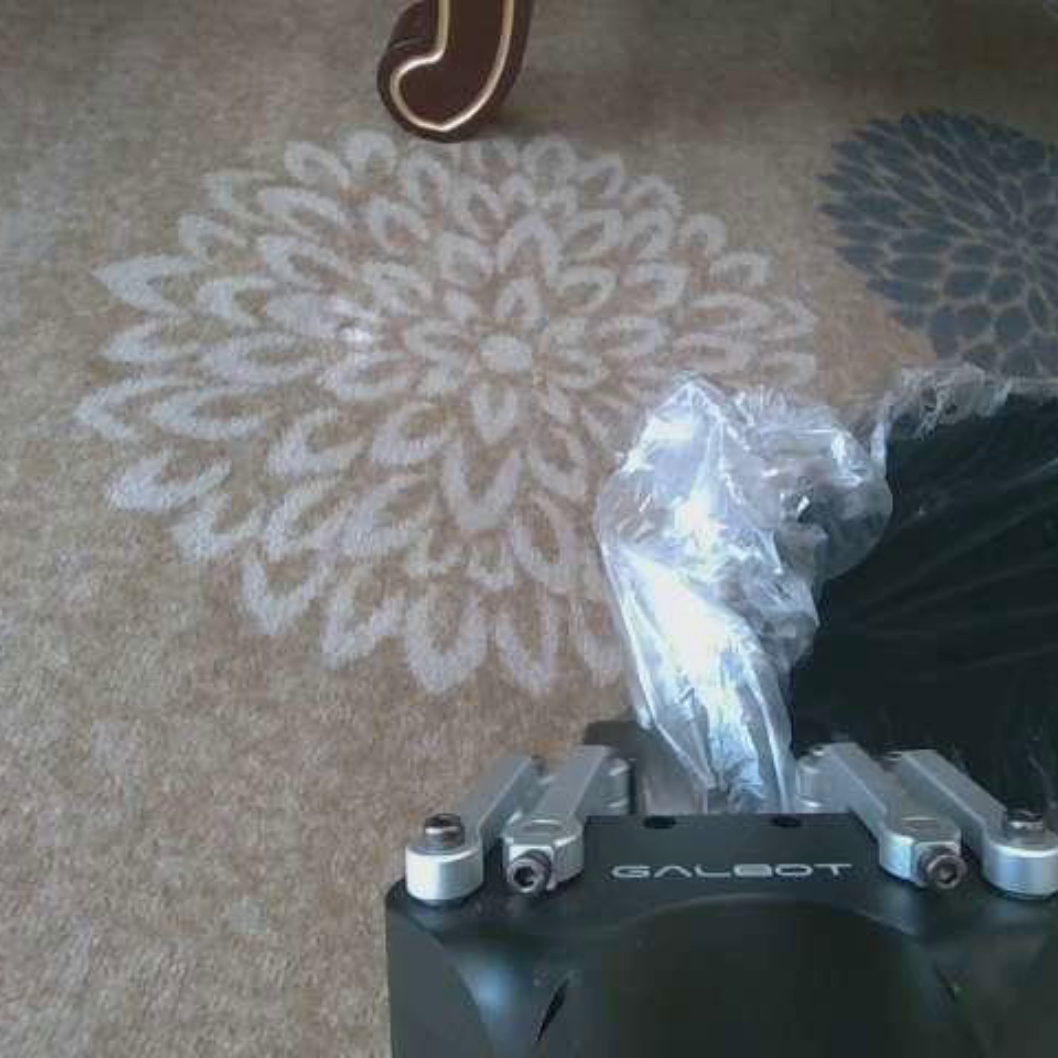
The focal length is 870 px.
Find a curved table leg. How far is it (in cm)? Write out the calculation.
Pixel: (450, 60)
Edges: (378, 70), (516, 70)
Apparent span = 516 − 378 = 138 px
Real span ≈ 9.7 cm
Distance = focal length × real span ÷ apparent span = 870 × 9.7 ÷ 138 = 61.2 cm
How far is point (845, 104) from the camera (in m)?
0.791
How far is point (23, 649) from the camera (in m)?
0.386
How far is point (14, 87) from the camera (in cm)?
54.6
